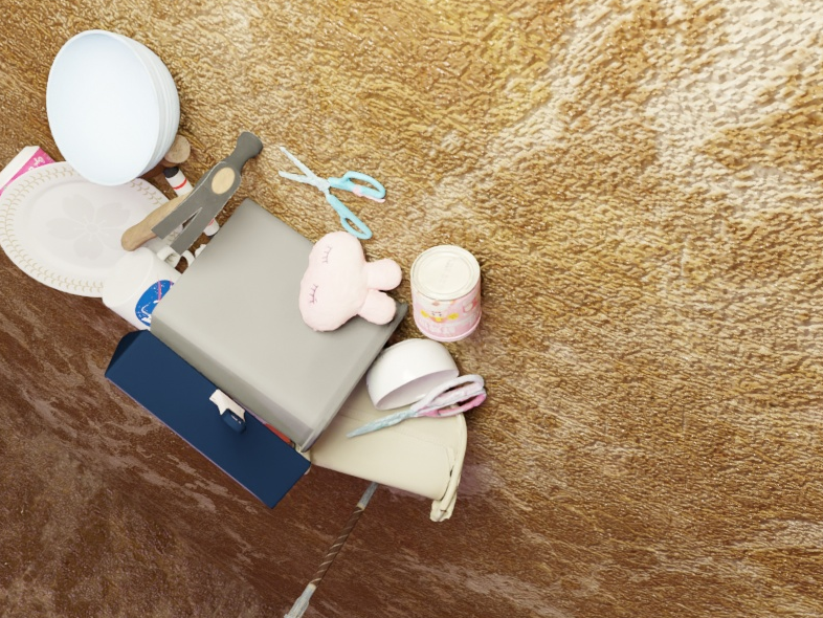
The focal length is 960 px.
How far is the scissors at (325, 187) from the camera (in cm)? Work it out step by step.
Opposite edges: (279, 150), (385, 189)
Physical span across the view ≈ 11.5 cm
Span in pixels = √((385 − 279)² + (189 − 150)²) = 113 px
Distance = focal length × physical span / span in pixels = 960 × 11.5 / 113 = 97.7 cm
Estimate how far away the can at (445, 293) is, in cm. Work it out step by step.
Opposite edges: (445, 245), (445, 342)
Physical span across the view ≈ 9.6 cm
Span in pixels = 342 − 245 = 97 px
Distance = focal length × physical span / span in pixels = 960 × 9.6 / 97 = 95.0 cm
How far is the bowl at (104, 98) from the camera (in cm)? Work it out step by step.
Opposite edges: (110, 32), (110, 186)
Physical span across the view ≈ 15.6 cm
Span in pixels = 186 − 32 = 154 px
Distance = focal length × physical span / span in pixels = 960 × 15.6 / 154 = 97.2 cm
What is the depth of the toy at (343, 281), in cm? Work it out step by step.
Opposite edges: (300, 280), (401, 279)
Physical span across the view ≈ 10.7 cm
Span in pixels = √((401 − 300)² + (280 − 279)²) = 101 px
Distance = focal length × physical span / span in pixels = 960 × 10.7 / 101 = 101.7 cm
